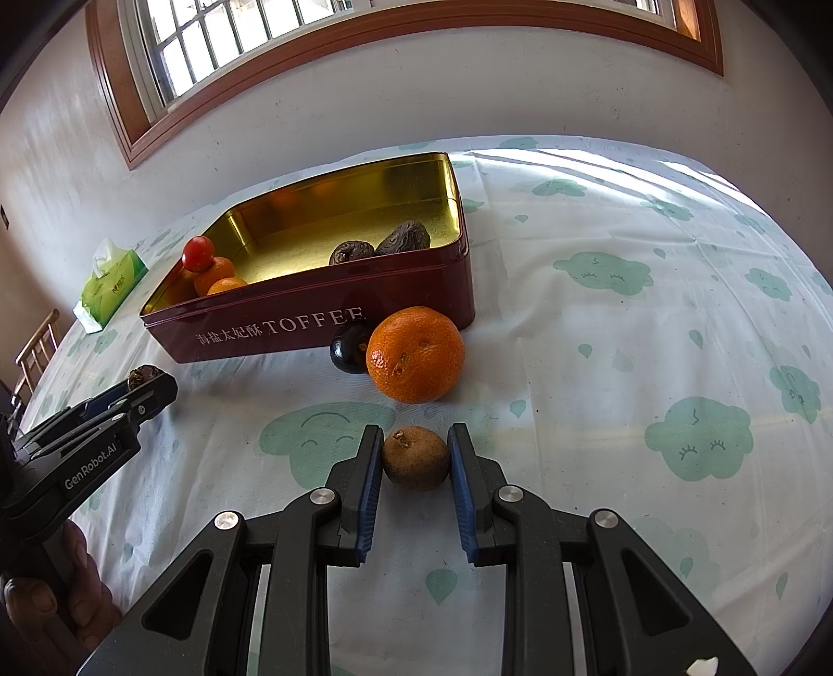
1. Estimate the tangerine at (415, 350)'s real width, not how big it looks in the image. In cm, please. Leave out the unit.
3.9
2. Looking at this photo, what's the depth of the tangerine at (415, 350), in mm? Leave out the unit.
124
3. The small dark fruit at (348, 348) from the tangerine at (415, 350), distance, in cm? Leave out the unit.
4.1
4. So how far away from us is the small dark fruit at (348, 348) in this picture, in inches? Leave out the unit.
5.9
